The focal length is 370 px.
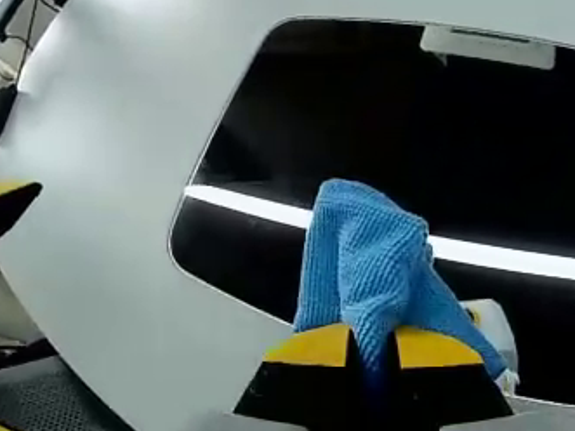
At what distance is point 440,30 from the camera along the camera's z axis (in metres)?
0.161

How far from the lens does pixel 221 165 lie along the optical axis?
0.636ft

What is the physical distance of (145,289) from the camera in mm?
199

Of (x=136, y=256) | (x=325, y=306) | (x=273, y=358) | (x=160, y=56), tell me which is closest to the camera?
(x=273, y=358)

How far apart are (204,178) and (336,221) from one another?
9.6 cm

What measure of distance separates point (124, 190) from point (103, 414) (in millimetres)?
150

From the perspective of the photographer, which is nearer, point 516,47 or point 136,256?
point 516,47

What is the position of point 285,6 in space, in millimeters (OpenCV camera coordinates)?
(-6, -143, 224)

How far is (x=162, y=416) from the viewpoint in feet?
0.559

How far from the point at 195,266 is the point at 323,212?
0.274 ft

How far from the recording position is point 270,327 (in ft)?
0.525

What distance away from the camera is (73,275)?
0.769 ft

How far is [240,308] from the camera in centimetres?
16.9

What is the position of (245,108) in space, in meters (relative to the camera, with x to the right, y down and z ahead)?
(-0.025, -0.059, 0.200)

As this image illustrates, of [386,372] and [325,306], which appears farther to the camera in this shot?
[325,306]

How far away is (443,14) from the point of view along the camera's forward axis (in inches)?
6.61

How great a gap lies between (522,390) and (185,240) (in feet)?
0.558

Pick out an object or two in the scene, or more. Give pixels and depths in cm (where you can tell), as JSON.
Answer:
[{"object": "blue cloth", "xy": [367, 254], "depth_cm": 11.3}, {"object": "mirror", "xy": [506, 150]}]
